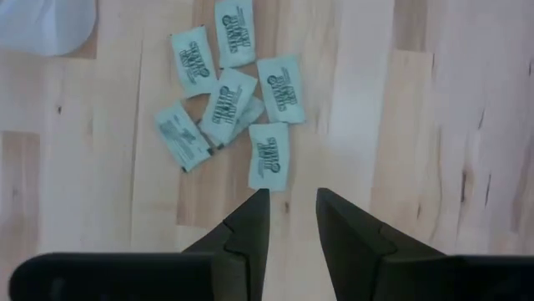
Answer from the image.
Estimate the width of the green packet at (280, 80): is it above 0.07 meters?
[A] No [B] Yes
A
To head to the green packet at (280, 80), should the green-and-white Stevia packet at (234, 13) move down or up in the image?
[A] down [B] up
A
